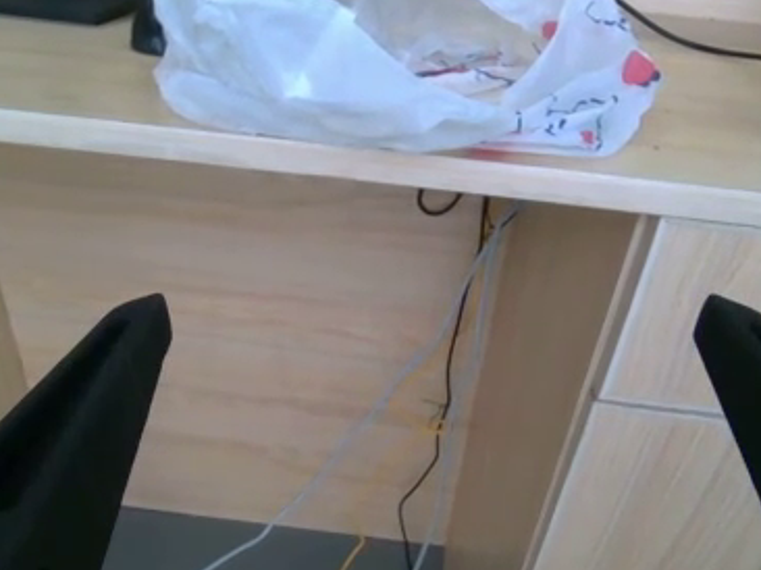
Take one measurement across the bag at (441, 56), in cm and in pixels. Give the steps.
Actual span ≈ 28.2 cm
Edges: (165, 56), (647, 56)
Span in pixels = 647 - 165 = 482 px
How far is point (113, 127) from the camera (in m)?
0.35
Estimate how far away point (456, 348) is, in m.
0.98
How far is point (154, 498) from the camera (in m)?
1.29
